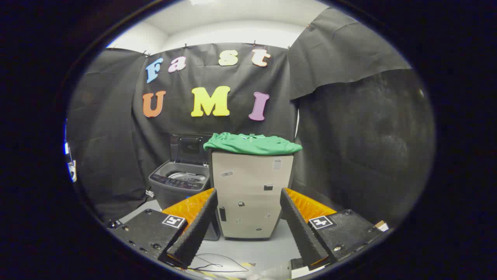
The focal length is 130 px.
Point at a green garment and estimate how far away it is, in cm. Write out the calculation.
Pixel: (251, 144)
Endpoints: (207, 141), (301, 147)
Size in pixels = sqrt((301 - 207)^2 + (147 - 141)^2) = 94 px
Actual size: about 40.2 cm
Depth = focal length * actual size / size in pixels = 130 * 40.2 / 94 = 55.6 cm
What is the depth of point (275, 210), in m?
0.604
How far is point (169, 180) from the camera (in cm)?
57.5
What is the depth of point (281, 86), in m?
1.051
